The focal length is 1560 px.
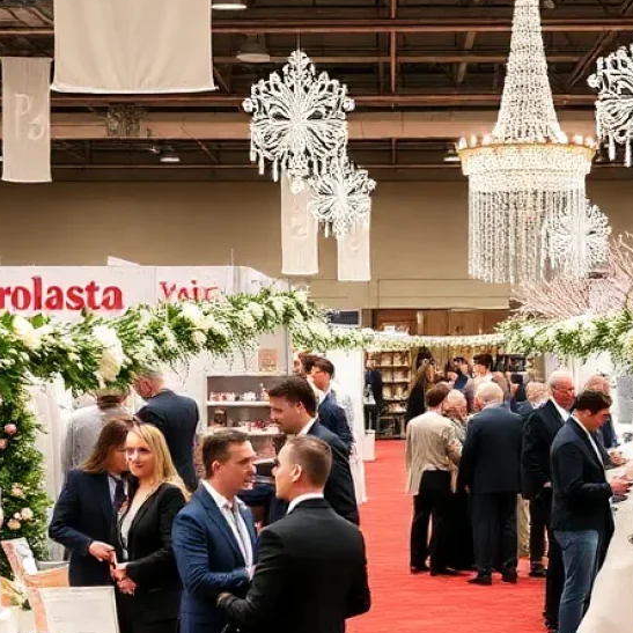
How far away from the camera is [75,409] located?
9515mm

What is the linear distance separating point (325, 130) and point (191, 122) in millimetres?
8105

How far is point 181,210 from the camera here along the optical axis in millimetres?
28319

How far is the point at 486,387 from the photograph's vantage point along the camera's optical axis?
11781mm

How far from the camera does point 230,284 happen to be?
42.2ft

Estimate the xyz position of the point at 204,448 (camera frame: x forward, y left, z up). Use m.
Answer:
(5.28, 0.38, -0.45)

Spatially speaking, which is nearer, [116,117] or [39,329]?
[39,329]

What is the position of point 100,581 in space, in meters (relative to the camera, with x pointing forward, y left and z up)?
(6.29, 0.87, -1.07)

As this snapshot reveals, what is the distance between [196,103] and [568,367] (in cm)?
814

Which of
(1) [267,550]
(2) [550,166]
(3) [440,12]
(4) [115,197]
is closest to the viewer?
(1) [267,550]

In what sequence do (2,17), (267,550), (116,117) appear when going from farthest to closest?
(116,117), (2,17), (267,550)

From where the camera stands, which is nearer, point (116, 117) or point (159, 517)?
point (159, 517)

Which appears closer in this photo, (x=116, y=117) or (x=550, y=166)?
(x=550, y=166)

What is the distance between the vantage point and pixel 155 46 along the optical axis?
6.63 metres

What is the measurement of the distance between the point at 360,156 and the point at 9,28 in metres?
18.8

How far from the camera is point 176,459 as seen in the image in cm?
890

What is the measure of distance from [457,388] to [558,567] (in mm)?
10478

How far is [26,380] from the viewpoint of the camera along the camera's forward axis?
5.19 m

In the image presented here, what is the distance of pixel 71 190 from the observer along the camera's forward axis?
28.1 metres

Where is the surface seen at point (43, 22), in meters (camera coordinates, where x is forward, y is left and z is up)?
(9.21, 1.59, 1.71)

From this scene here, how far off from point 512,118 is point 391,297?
17.1 m

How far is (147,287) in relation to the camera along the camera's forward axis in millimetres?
11796

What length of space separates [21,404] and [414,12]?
1203cm
